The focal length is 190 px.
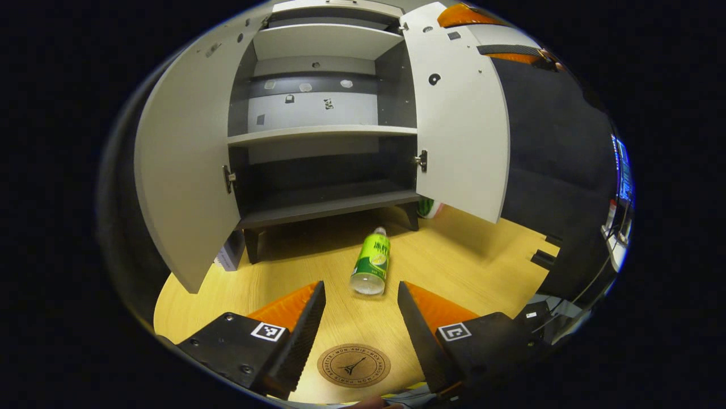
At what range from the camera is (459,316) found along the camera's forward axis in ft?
0.262

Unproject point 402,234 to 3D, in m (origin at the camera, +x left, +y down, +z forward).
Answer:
(-0.115, 0.087, 0.507)

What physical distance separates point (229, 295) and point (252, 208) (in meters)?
0.235

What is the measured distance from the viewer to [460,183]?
0.327 metres

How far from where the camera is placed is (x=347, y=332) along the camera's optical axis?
210mm

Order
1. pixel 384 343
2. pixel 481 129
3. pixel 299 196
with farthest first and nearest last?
pixel 299 196
pixel 481 129
pixel 384 343

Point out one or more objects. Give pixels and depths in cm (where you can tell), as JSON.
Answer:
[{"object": "table", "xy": [482, 255], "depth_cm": 37.5}, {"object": "coaster", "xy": [353, 365]}, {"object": "bottle", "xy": [371, 261], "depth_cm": 30.2}]

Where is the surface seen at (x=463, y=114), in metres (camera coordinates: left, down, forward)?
(-0.198, -0.208, 0.272)

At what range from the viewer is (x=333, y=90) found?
52.4 centimetres

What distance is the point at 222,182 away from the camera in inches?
9.23

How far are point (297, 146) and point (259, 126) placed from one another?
0.552 ft

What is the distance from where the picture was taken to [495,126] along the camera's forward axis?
218 mm

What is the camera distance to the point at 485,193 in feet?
0.906

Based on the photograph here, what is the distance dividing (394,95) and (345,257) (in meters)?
0.571

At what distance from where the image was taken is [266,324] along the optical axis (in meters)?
0.065

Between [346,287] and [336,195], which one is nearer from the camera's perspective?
[346,287]

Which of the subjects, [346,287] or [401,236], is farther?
[401,236]

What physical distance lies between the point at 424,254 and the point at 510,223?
1.478ft
